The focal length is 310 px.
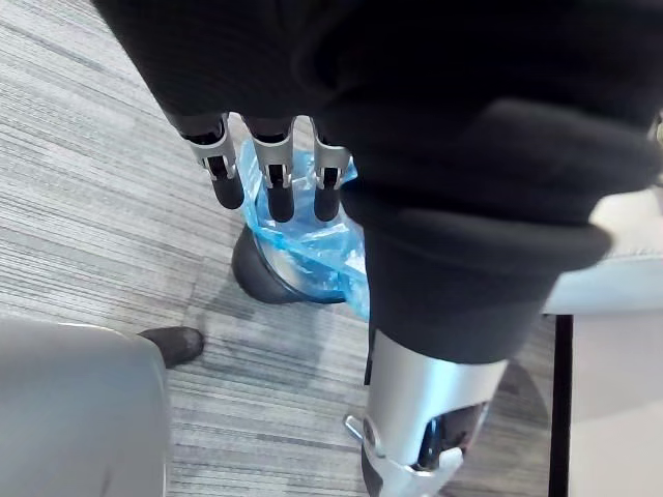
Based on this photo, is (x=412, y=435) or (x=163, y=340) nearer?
(x=412, y=435)

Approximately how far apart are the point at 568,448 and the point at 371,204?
1.09 metres

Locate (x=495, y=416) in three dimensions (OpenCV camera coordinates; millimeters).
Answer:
(379, 386, 759)

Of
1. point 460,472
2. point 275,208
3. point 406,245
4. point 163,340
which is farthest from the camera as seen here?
point 460,472

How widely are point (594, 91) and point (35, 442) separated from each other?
0.20m

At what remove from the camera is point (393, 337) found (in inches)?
3.07

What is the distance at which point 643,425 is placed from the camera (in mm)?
735

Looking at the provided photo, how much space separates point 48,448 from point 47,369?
3.2 centimetres

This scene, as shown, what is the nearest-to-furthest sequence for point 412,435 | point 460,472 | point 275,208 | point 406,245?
point 406,245, point 412,435, point 275,208, point 460,472

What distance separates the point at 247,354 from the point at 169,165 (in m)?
0.36

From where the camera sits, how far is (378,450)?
0.335 feet

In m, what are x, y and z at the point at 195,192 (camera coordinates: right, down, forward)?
(-0.258, -0.118, 0.561)

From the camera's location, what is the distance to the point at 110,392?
0.529 ft

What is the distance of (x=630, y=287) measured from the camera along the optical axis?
1.511 ft

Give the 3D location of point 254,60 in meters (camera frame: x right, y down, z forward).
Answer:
(-0.017, -0.039, 0.062)

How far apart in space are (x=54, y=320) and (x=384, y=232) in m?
0.59

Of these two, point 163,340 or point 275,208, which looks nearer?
point 275,208

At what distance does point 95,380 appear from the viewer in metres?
0.15

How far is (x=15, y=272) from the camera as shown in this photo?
1.457 feet

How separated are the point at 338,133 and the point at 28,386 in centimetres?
15.7

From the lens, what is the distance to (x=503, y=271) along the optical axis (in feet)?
0.18

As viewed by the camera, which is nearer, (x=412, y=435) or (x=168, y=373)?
(x=412, y=435)

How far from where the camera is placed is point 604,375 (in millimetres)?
839
